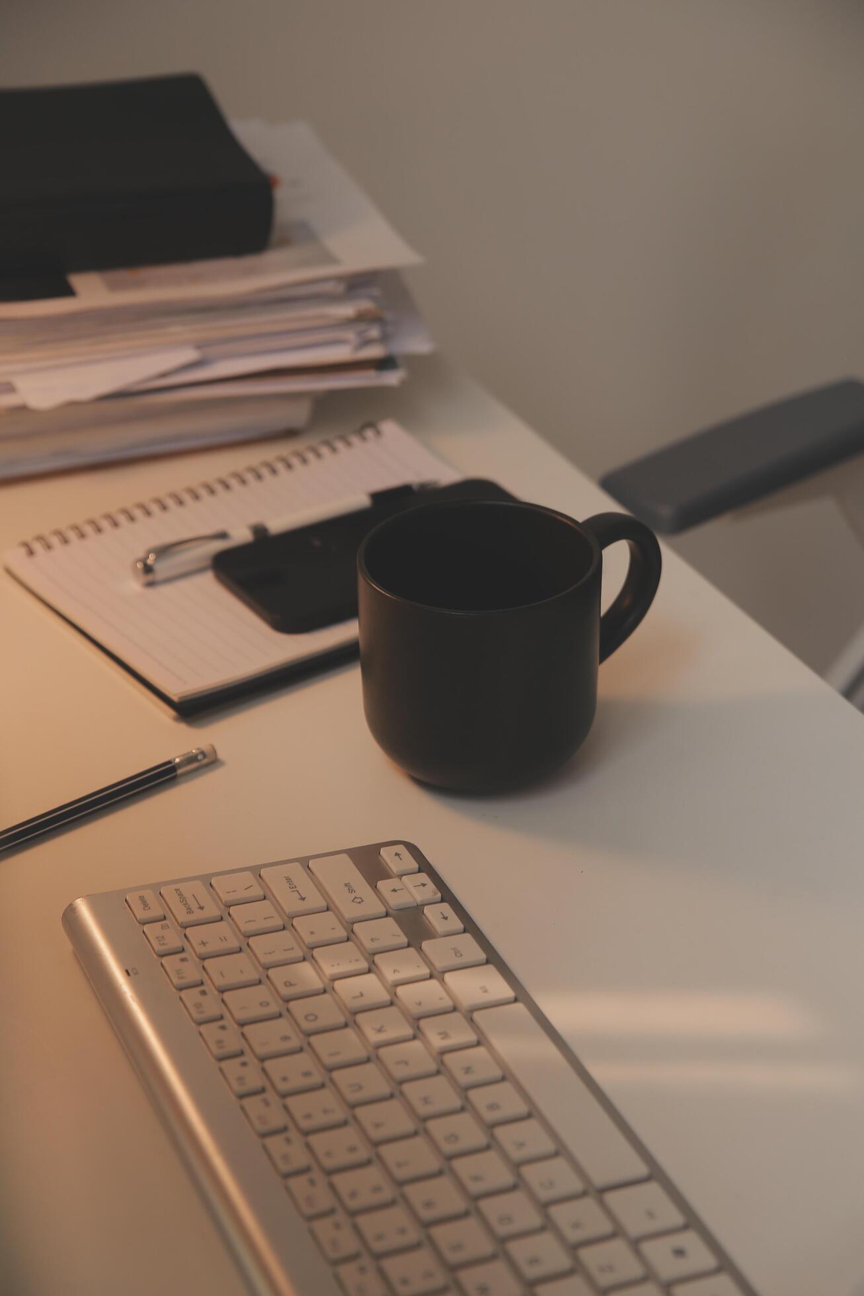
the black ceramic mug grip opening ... 9.9 centimeters
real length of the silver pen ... 12.8 centimeters
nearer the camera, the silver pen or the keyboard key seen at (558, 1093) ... the keyboard key
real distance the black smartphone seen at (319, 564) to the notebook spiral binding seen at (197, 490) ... 9.9 centimeters
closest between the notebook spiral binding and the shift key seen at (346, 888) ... the shift key
